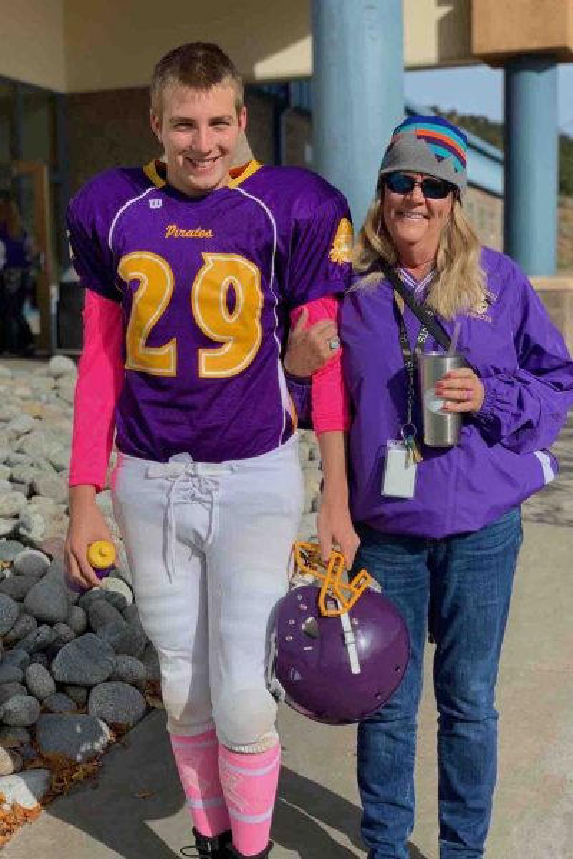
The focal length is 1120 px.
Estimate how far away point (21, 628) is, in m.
4.566
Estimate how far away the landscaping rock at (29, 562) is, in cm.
521.5
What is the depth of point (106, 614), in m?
4.746
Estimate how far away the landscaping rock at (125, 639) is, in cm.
455.5
